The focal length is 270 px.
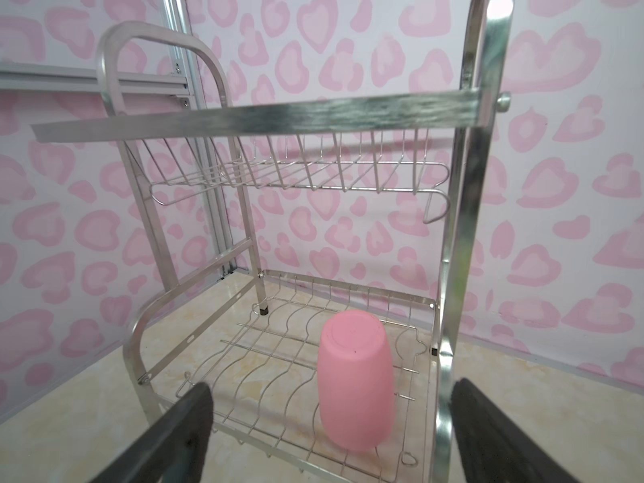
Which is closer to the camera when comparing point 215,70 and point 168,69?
point 215,70

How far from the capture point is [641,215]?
30.7 cm

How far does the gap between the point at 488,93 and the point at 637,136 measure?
35.0cm

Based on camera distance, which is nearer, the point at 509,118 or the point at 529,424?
the point at 529,424

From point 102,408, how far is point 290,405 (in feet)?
0.84

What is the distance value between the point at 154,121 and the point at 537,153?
0.42 metres

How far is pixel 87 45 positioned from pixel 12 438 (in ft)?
1.75

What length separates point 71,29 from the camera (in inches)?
16.79

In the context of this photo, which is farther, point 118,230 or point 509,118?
point 118,230

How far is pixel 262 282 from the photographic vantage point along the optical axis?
0.50 m

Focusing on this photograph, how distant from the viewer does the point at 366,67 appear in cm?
41.1

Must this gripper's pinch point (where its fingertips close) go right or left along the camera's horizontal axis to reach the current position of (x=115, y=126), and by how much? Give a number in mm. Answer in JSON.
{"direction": "left", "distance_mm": 127}

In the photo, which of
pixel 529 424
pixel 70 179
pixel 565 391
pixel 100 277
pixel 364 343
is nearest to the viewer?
pixel 364 343

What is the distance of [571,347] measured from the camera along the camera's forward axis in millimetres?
388

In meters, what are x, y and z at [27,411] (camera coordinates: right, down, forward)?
(-0.399, 0.216, 0.374)

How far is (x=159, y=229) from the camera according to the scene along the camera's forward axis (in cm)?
31.2

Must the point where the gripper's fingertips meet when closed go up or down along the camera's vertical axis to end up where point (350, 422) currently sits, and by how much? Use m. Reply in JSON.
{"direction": "down", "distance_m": 0.100}

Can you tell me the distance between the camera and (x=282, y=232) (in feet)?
2.00

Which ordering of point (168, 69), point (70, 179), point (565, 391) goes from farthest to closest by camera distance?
point (168, 69), point (70, 179), point (565, 391)

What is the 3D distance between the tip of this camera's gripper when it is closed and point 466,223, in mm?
139

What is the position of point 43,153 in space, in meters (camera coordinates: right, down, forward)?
(-0.422, -0.124, 0.421)

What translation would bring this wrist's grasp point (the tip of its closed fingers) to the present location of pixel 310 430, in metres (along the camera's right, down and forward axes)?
(-0.014, 0.163, 0.231)

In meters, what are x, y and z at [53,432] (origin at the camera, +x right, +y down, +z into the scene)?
(-0.338, 0.225, 0.346)

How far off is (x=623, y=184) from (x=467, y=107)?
0.36 m

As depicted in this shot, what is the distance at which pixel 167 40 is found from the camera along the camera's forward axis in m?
0.30

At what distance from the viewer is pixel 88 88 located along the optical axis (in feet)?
1.39

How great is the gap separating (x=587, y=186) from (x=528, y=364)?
23.9 centimetres
